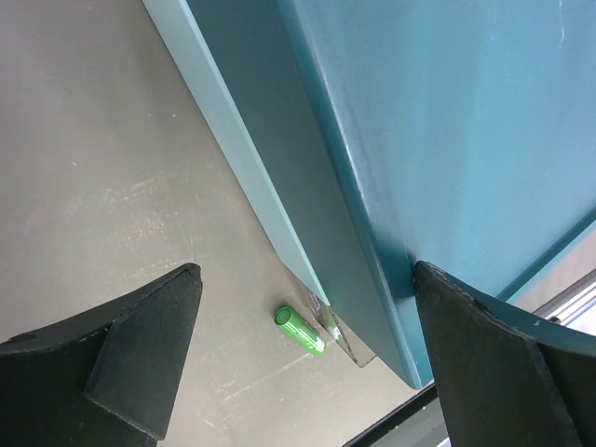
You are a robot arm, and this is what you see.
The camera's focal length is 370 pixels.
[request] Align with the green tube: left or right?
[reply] For the green tube, it's left.
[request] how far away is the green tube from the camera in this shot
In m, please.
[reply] Roughly 0.32 meters.
